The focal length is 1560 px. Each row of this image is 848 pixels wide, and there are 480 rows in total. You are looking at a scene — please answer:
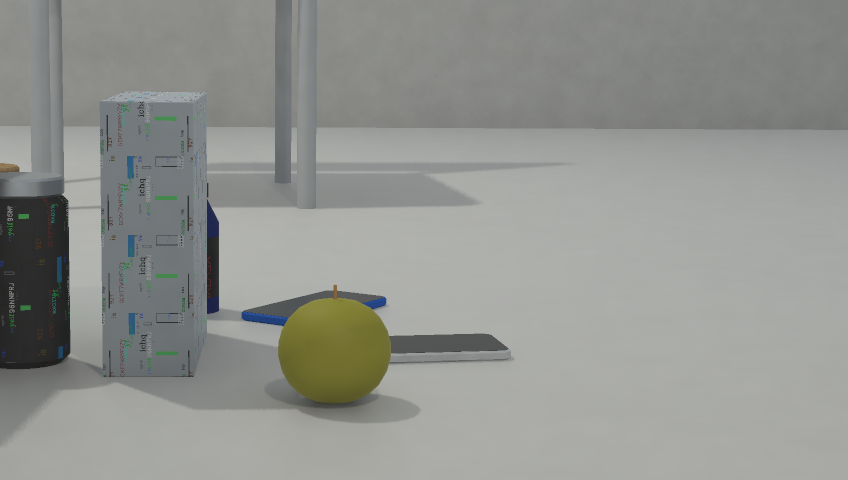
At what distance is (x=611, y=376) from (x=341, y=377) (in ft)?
0.800

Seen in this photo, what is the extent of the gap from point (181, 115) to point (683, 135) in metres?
3.038

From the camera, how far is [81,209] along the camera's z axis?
2244mm

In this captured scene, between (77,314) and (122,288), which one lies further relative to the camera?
(77,314)

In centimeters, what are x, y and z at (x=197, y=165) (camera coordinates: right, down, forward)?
(-17.6, -5.8, 121.5)

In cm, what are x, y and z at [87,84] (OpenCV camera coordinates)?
(-86.9, -40.2, 403.2)

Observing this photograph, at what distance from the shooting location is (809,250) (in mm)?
1940

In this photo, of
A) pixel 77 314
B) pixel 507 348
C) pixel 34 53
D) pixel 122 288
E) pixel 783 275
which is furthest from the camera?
pixel 34 53

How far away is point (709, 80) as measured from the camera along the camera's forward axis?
14.211 ft

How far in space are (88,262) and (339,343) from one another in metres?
0.745

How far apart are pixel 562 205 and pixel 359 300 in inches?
37.64

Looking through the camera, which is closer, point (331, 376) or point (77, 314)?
point (331, 376)

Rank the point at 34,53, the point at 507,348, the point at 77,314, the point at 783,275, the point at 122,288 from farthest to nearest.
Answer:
the point at 34,53, the point at 783,275, the point at 77,314, the point at 507,348, the point at 122,288

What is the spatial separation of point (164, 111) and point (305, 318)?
199mm

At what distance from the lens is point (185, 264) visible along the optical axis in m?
1.176

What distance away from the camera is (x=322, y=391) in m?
1.086

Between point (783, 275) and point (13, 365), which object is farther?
point (783, 275)

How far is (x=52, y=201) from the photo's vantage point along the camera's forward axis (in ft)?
3.937

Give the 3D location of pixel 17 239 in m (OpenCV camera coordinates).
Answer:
(-0.309, 0.000, 1.186)

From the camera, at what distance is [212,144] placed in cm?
350.3

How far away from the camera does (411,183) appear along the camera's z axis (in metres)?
2.696

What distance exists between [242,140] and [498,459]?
2.732 m

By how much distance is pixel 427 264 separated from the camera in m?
1.774
